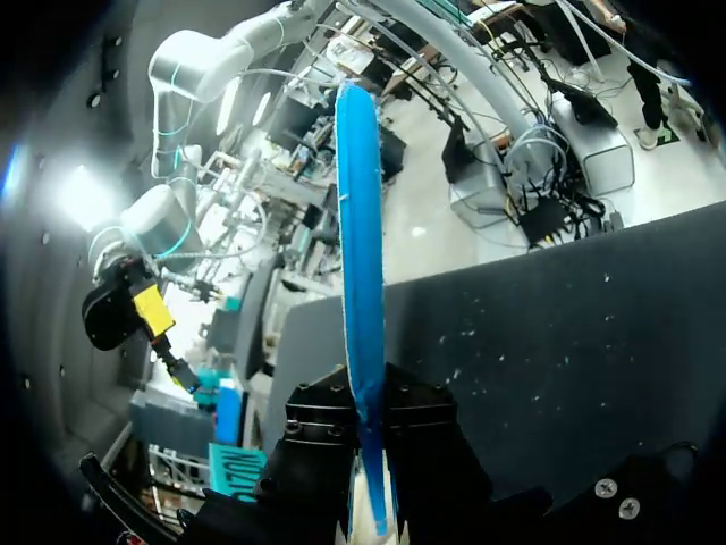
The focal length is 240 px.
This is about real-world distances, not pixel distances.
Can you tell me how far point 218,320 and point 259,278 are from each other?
77.4 centimetres

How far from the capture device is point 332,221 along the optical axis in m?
2.378

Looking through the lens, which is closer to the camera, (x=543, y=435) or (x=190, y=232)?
(x=543, y=435)

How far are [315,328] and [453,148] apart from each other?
0.776m

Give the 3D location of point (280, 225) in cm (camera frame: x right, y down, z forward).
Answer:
(-159.7, -96.4, 383.3)

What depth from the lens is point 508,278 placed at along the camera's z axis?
178mm

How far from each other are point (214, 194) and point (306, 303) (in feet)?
3.619

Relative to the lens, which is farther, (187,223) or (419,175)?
(419,175)

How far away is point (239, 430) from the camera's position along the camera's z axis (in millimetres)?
984

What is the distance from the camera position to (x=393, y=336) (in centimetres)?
27.0

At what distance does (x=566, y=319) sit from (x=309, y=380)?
0.408 metres

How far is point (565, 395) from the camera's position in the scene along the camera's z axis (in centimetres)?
10.7

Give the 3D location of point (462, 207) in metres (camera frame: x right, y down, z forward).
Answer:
(0.355, -0.298, 0.885)

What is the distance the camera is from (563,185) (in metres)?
0.654

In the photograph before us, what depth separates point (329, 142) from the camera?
1.963 metres

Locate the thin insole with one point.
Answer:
(361,261)

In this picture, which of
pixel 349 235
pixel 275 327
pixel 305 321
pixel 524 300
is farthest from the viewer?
pixel 275 327

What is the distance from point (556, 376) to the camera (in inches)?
4.68
